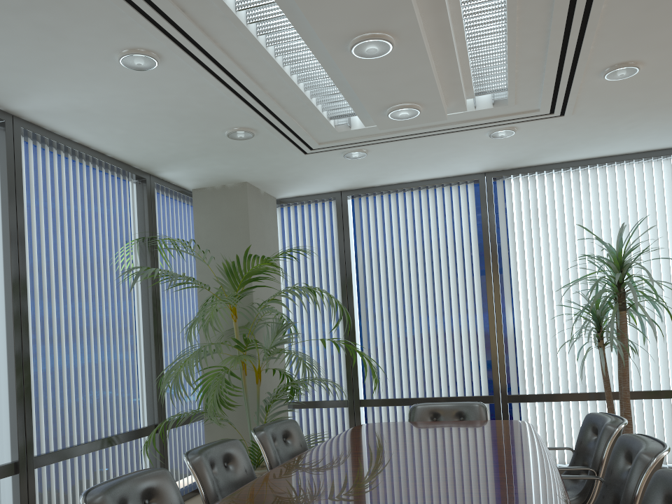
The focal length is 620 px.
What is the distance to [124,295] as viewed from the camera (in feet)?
17.5

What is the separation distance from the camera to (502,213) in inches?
252

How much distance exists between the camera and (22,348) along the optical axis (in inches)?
155

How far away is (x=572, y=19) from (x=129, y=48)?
2.33m

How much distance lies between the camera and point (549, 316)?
20.2ft

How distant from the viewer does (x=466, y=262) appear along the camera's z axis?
6.45 m

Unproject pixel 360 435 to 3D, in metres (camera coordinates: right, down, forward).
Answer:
(0.17, 1.29, 4.27)

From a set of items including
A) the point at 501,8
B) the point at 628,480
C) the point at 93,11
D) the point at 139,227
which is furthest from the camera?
the point at 139,227

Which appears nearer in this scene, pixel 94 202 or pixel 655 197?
pixel 94 202

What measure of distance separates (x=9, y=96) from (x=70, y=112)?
1.29 ft

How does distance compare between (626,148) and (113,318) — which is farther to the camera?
(626,148)

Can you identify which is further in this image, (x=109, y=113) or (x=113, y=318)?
(x=113, y=318)

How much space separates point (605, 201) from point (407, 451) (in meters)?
3.80

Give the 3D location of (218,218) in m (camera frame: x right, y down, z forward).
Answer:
(-1.17, -0.33, 6.21)

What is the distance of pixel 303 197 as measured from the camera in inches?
272

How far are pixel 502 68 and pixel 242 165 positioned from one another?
2490mm

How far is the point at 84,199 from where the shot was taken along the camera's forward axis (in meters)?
4.90

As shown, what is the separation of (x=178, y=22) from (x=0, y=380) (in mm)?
2492

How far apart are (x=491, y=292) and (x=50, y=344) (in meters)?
4.07

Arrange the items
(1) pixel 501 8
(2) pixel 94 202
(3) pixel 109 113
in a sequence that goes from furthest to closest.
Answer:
1. (2) pixel 94 202
2. (3) pixel 109 113
3. (1) pixel 501 8

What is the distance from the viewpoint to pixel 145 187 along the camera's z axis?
18.4ft

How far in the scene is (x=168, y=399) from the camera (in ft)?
19.0

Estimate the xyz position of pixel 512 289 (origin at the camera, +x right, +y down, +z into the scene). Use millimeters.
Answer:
(1800, 386, 6328)
